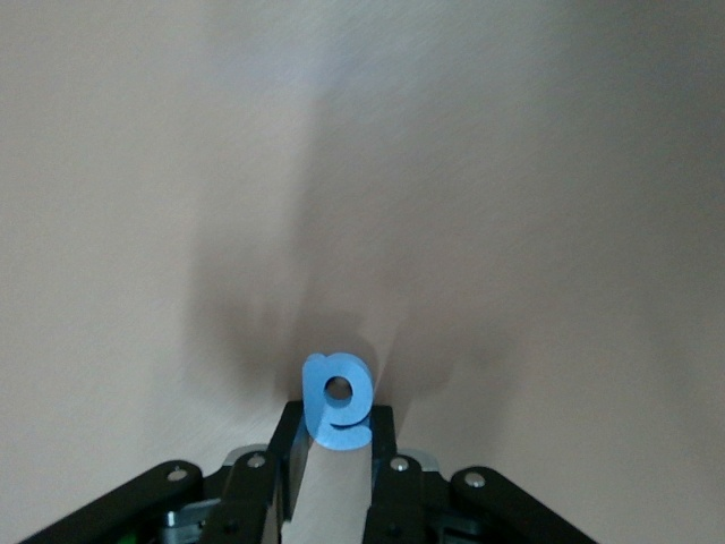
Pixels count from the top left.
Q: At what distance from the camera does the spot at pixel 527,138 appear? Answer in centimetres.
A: 14.3 cm.
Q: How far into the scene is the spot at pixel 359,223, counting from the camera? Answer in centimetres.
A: 14.7 cm.
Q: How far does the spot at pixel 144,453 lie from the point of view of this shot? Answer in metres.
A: 0.158 m.
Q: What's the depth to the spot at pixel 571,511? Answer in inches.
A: 6.5 in.
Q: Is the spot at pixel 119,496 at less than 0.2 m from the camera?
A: Yep.
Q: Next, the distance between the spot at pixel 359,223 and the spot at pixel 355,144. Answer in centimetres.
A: 2.6 cm.
